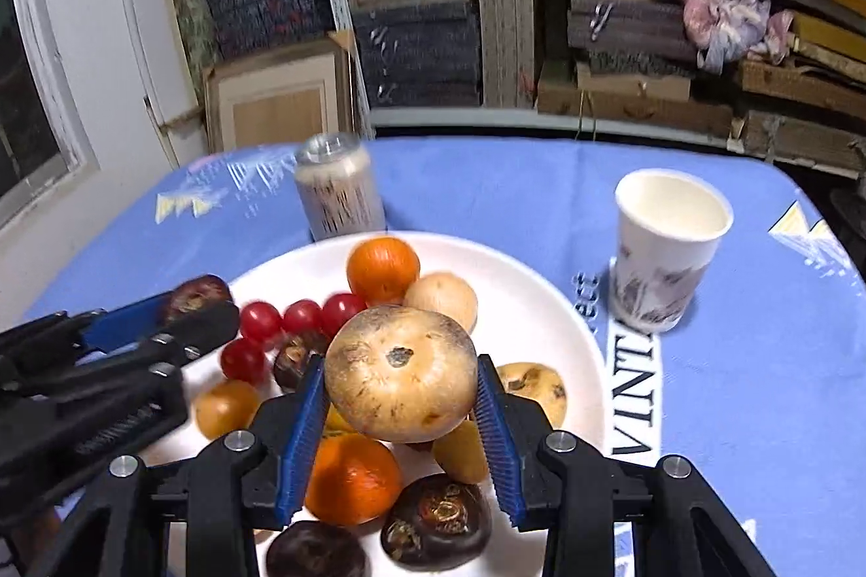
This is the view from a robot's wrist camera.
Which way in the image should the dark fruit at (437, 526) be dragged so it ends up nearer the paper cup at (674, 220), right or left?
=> right
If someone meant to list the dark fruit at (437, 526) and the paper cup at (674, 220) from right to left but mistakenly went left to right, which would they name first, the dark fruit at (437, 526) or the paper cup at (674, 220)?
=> the dark fruit
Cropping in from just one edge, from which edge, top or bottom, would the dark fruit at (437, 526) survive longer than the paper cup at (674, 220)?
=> top
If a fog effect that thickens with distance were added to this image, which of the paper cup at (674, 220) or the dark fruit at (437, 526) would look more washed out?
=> the paper cup
